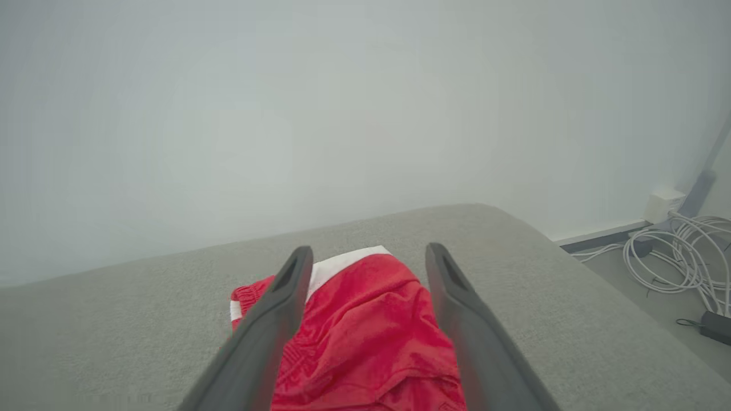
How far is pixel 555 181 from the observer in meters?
0.697

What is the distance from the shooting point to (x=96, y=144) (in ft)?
1.567

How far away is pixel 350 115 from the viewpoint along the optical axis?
1.750ft

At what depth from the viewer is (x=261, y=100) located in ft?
1.628

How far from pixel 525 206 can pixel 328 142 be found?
524mm

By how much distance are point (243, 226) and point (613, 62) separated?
872mm

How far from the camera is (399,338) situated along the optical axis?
0.211 m

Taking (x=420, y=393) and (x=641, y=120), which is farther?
(x=641, y=120)

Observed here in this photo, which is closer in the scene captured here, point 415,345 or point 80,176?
point 415,345

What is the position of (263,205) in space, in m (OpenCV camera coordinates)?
(-0.212, -0.047, 0.585)

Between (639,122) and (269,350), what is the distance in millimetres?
962

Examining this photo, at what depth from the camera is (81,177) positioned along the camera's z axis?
49.6cm

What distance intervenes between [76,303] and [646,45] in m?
1.104

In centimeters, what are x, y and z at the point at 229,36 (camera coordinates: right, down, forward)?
(-22.0, -31.2, 44.7)

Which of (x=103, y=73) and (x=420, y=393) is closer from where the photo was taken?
(x=420, y=393)

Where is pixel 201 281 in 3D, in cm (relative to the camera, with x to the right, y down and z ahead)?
(-19.4, 6.3, 33.0)

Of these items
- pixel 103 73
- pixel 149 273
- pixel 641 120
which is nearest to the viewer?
pixel 149 273

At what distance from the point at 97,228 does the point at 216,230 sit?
22.6cm

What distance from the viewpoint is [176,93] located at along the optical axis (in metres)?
0.467

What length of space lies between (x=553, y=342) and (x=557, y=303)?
5.0 centimetres

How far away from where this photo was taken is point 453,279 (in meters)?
0.088

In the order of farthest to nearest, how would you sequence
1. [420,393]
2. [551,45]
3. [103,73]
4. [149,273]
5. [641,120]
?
[641,120] → [551,45] → [103,73] → [149,273] → [420,393]

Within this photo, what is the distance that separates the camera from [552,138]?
63.7 centimetres
